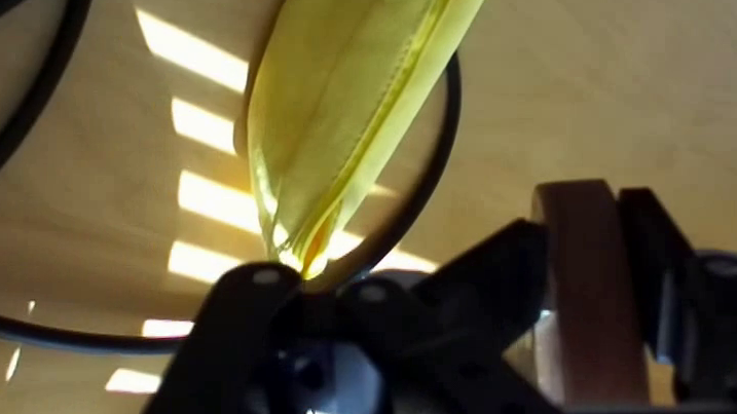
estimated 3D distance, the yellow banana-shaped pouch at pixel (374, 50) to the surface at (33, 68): 0.130 metres
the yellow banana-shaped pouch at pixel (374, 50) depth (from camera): 0.314 metres
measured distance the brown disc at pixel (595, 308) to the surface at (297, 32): 0.227 metres
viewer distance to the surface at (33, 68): 0.294 metres
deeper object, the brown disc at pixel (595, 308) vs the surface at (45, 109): the surface at (45, 109)
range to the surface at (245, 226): 0.347 metres
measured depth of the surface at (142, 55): 0.315 metres
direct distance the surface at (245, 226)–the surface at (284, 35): 0.088 metres
